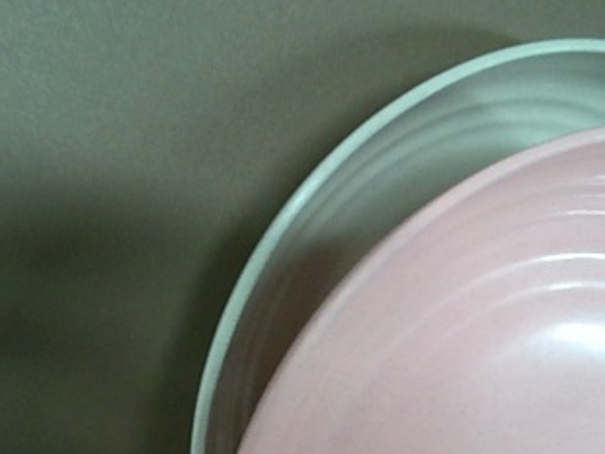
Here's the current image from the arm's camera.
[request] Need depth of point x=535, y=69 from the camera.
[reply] ~7.2 in
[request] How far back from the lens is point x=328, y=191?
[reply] ~6.6 in
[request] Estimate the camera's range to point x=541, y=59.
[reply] ~7.2 in
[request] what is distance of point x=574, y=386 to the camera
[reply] ~6.7 in
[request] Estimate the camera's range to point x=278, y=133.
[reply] ~7.2 in
